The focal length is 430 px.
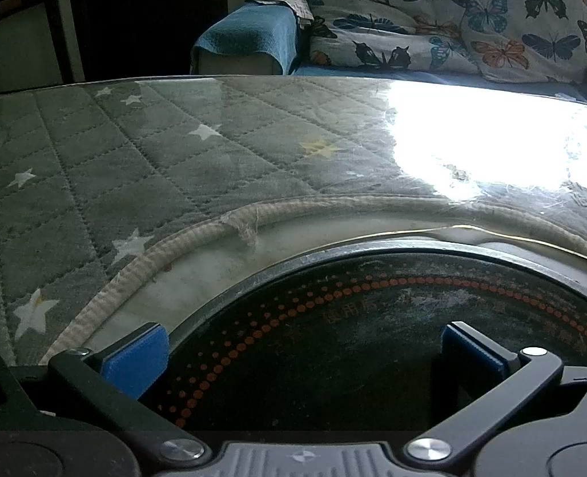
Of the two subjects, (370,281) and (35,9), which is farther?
(35,9)

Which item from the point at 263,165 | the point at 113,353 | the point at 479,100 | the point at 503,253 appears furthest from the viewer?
the point at 479,100

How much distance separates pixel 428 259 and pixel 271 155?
12.0 cm

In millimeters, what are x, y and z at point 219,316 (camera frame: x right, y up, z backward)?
(-30, -32, -171)

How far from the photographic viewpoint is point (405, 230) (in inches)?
8.21

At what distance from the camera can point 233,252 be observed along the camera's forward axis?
200 millimetres

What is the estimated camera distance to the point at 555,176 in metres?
0.24

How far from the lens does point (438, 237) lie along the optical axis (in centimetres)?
20.4

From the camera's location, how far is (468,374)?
114mm

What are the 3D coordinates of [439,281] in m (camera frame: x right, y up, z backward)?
(0.065, -0.020, -0.182)

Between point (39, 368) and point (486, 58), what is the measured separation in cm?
158.4

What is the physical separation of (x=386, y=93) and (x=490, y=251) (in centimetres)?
19.2

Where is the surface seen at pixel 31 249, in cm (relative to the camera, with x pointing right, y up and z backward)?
(-14.3, -0.7, -20.0)

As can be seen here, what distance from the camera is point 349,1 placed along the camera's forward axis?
137.8 centimetres

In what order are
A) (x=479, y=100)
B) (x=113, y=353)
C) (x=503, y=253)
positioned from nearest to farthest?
(x=113, y=353) → (x=503, y=253) → (x=479, y=100)

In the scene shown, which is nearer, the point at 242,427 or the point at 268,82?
the point at 242,427

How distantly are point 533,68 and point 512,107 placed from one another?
1296 mm

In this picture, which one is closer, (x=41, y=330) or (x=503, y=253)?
(x=41, y=330)

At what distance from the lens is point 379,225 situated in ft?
0.69

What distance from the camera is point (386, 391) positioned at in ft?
0.47

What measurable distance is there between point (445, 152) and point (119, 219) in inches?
7.98

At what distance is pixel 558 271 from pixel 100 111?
0.36m

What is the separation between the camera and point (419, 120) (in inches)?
11.72
